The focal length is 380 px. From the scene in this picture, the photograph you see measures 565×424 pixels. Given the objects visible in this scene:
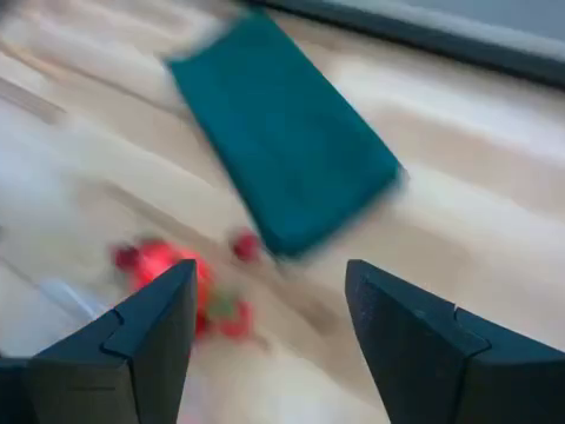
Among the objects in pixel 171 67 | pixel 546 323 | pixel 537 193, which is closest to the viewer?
pixel 546 323

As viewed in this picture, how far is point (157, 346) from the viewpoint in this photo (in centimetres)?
6.6

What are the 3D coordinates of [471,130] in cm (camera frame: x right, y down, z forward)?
(14.8, -6.5, 31.8)

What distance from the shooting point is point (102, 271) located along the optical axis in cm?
33.3

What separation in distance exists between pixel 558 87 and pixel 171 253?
32.2 cm

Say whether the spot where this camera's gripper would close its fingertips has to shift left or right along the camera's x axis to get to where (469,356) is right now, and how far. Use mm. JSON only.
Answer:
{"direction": "right", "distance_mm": 29}

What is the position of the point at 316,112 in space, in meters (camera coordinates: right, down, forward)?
(0.028, -0.086, 0.335)

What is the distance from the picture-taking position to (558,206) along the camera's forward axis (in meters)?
0.290

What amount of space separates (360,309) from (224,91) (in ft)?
0.991

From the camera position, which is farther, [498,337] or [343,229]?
[343,229]

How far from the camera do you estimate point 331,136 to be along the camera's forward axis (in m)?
0.325

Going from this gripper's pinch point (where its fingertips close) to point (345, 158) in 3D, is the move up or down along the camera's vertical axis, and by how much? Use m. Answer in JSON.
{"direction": "up", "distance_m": 0.062}

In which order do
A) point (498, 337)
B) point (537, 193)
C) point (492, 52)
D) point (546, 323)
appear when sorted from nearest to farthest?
point (498, 337)
point (546, 323)
point (537, 193)
point (492, 52)

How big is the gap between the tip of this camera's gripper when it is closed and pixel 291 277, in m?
0.198

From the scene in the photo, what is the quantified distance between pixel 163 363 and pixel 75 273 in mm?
318

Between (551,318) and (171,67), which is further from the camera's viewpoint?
(171,67)

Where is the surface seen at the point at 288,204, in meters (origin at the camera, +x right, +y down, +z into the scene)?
(0.004, -0.006, 0.310)

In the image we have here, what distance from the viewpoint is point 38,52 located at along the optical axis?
17.05 inches

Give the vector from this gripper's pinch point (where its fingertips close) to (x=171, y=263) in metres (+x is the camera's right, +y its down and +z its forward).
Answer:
(-0.083, 0.019, 0.168)

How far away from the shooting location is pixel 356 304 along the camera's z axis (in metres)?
0.102

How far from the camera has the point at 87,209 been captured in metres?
0.356

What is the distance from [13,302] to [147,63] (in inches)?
10.82

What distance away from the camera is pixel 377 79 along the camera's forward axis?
345 millimetres

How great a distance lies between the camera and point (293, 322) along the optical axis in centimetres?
29.5

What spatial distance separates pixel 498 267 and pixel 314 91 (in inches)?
7.85

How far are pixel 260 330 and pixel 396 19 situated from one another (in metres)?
0.287

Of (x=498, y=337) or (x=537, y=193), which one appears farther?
(x=537, y=193)
